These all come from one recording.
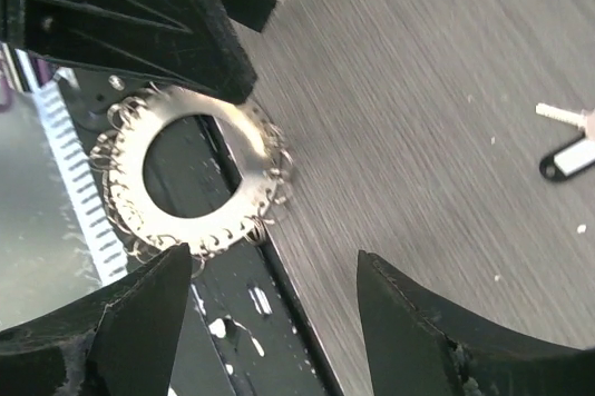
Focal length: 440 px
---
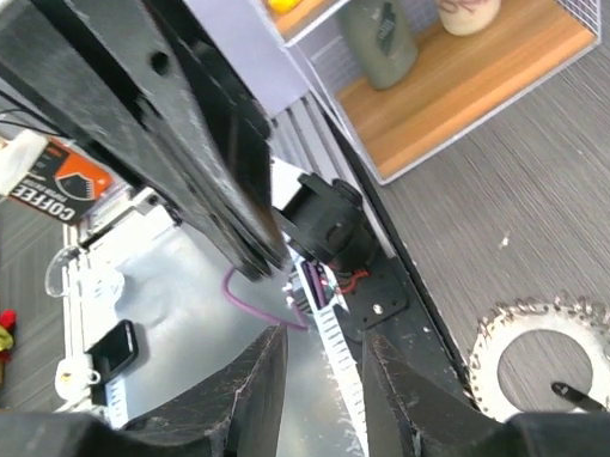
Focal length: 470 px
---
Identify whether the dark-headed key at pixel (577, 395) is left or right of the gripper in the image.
right
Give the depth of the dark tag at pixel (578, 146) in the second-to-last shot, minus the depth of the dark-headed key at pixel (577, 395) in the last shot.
-5.5 in
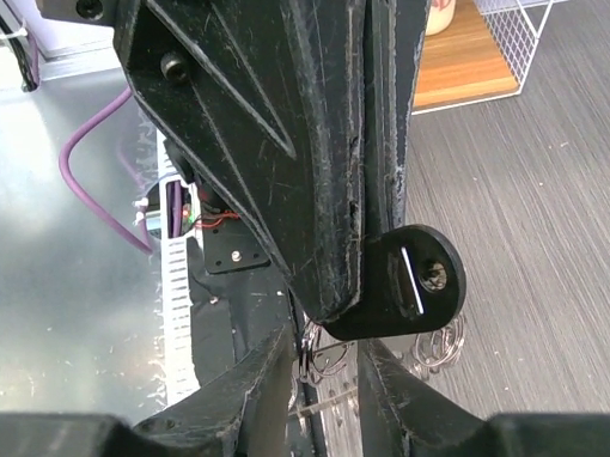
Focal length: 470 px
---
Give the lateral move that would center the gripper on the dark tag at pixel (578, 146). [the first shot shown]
right 7.9 in
